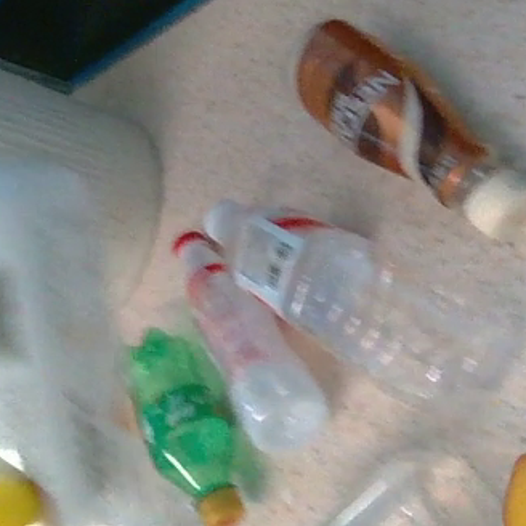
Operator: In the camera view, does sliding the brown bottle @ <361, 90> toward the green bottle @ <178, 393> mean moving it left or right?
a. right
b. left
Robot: b. left
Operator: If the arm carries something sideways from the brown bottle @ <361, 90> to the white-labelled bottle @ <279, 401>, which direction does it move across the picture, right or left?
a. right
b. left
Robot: b. left
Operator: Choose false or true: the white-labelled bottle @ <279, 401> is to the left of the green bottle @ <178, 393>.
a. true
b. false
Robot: b. false
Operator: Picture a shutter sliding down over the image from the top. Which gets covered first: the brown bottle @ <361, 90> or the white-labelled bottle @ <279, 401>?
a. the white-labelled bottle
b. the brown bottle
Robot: b. the brown bottle
